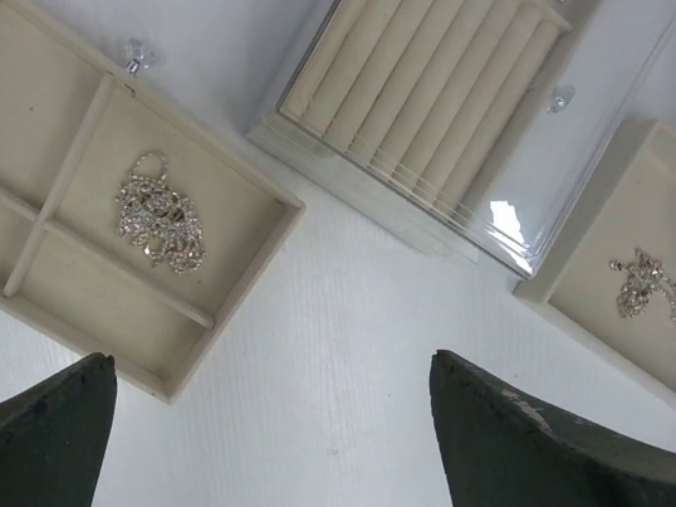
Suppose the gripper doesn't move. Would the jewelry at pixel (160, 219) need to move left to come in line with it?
No.
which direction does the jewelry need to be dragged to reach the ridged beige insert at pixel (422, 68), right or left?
right
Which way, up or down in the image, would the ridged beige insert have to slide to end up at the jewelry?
down
